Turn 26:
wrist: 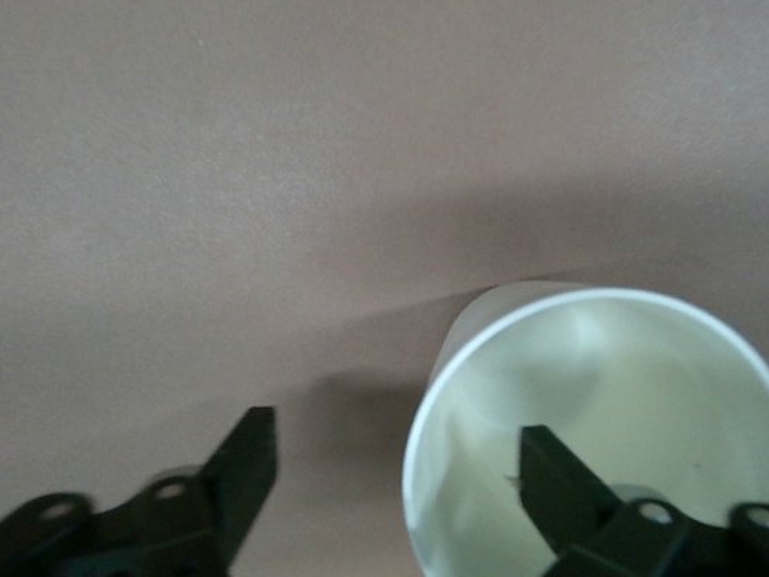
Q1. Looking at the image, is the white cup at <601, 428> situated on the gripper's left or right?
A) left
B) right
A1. B

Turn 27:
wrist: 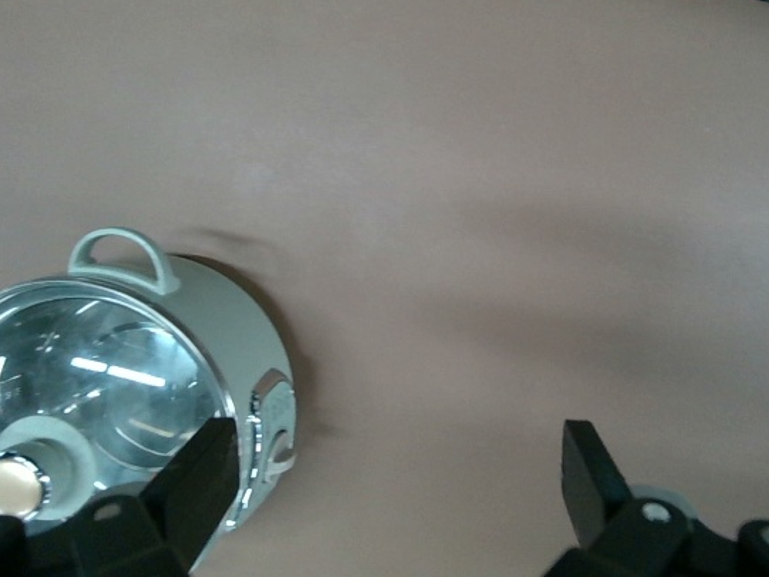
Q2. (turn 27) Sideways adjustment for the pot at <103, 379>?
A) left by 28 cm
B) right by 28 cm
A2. A

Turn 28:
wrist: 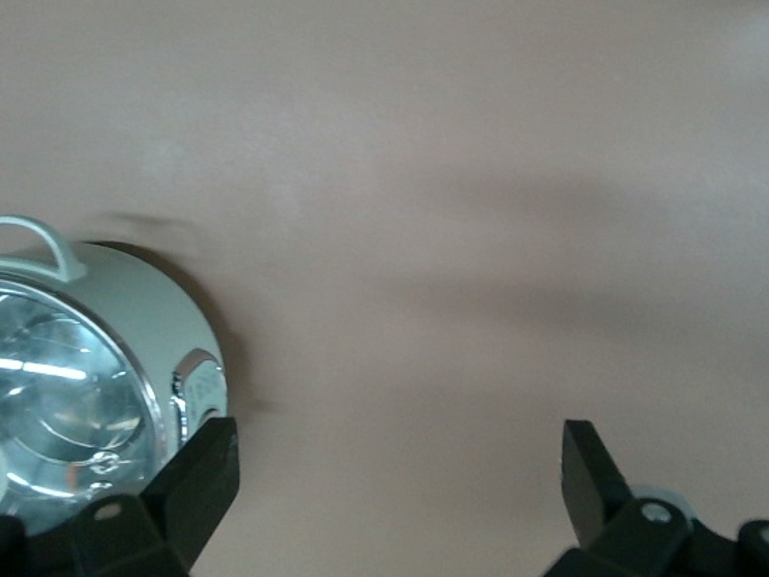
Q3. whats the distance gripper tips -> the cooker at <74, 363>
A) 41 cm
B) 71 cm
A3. A

